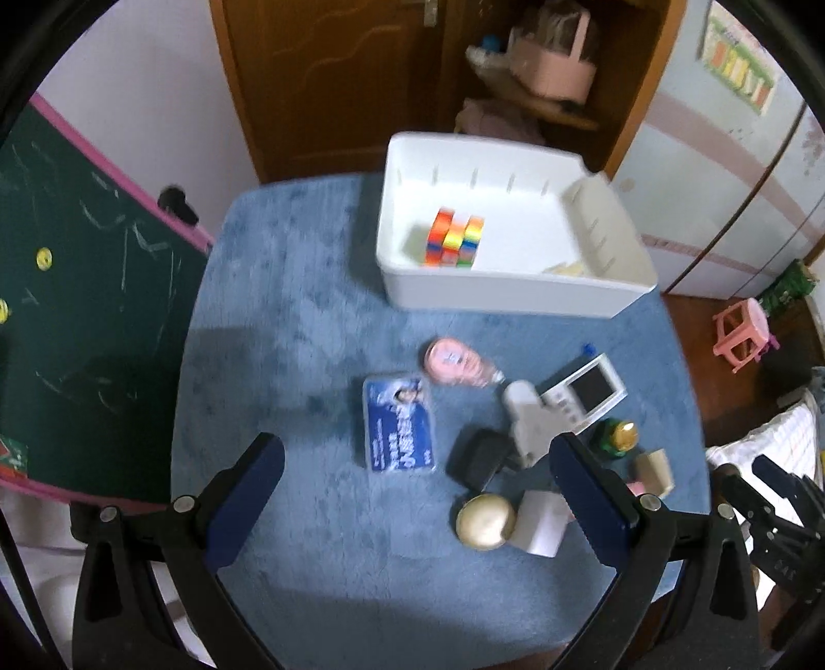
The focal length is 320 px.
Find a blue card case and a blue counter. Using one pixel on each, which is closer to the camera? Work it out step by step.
Blue card case: pixel (399, 422), depth: about 25.5 cm
Blue counter: pixel (287, 329), depth: about 32.3 cm
Compare the depths: 25.5 < 32.3
Closer: blue card case
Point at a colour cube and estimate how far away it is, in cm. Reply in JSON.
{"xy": [455, 237], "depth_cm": 31.3}
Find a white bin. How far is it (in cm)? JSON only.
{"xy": [496, 293], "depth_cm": 29.9}
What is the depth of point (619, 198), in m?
0.71
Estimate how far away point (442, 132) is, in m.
1.09
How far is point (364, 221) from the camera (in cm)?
39.0
